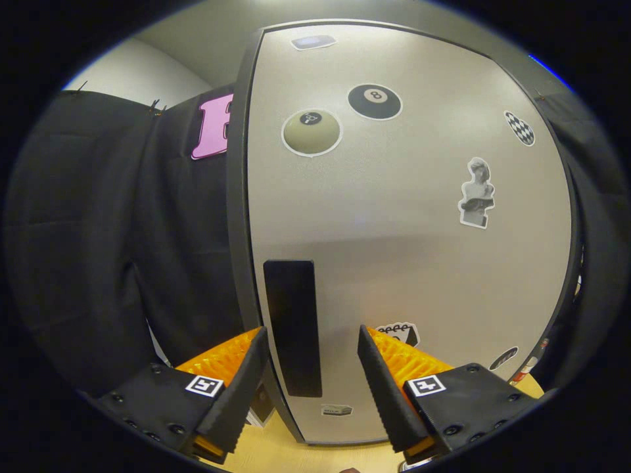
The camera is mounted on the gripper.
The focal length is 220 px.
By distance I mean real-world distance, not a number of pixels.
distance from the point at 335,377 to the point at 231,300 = 21.2 inches
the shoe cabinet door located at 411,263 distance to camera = 5.6 inches
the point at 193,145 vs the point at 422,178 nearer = The point at 422,178
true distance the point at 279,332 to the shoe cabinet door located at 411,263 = 4.6 inches
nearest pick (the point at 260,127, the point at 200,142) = The point at 260,127
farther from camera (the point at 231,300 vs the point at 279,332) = The point at 231,300
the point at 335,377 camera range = 6.0 inches
